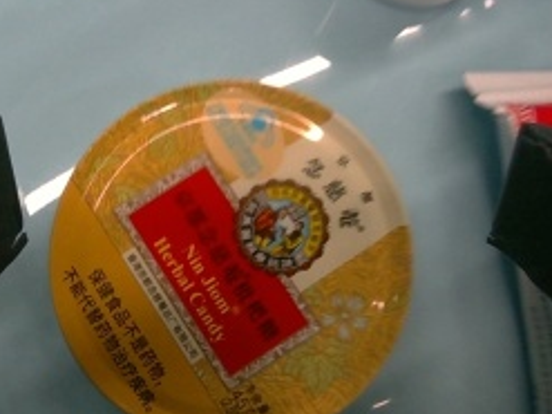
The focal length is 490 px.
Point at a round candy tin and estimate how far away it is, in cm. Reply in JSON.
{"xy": [231, 256], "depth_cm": 9.2}
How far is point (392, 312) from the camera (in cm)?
9.2
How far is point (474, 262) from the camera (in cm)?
11.7
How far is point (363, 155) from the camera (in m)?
0.094
